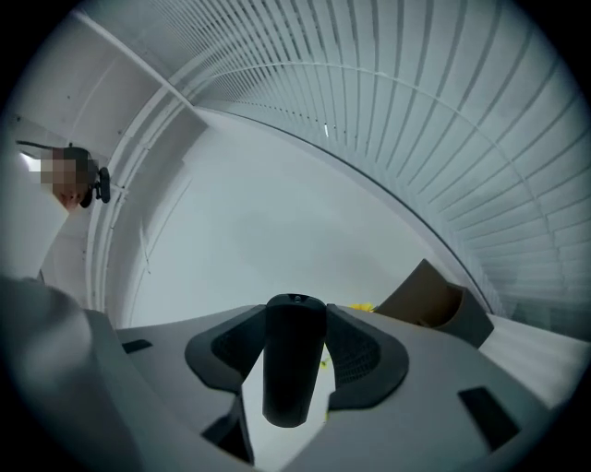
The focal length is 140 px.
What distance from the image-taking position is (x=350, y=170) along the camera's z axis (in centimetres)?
23.9

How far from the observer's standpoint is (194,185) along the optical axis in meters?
0.864

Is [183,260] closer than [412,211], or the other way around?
[412,211]

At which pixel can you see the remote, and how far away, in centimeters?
(293, 359), 9.8 centimeters

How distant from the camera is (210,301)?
2.102 ft

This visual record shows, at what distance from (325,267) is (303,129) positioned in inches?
17.19

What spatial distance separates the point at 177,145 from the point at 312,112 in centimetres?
177.8

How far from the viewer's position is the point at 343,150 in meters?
0.215

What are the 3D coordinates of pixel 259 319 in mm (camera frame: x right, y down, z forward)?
(-27, 62, 95)

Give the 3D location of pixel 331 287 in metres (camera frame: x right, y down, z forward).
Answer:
(0.130, 0.181, 0.491)

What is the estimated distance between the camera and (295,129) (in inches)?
10.12

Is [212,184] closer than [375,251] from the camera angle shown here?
No

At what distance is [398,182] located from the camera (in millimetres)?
173

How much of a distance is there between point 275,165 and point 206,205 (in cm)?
49.9

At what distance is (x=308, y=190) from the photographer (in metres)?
0.582

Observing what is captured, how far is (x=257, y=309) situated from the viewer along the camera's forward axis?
9.8 cm

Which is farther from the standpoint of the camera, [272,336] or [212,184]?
[212,184]

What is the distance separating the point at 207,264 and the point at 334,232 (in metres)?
0.675

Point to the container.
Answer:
(435, 305)
